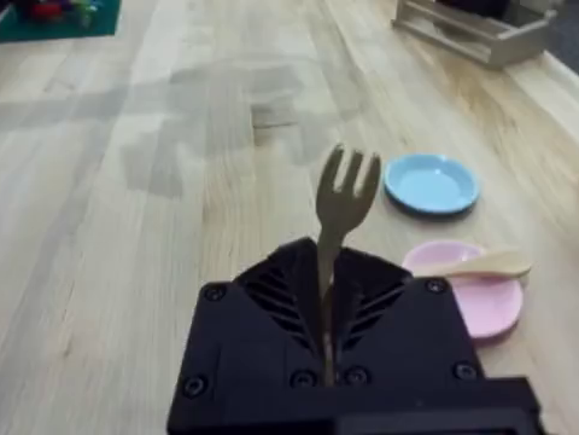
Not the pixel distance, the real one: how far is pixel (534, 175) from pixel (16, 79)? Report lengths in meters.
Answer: approximately 0.566 meters
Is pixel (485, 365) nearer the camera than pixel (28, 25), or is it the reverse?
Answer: pixel (485, 365)
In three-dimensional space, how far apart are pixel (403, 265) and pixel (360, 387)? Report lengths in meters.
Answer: approximately 0.204 meters
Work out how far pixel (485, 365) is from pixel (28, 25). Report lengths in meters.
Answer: approximately 0.709 meters
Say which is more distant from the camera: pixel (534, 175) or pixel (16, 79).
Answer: pixel (16, 79)
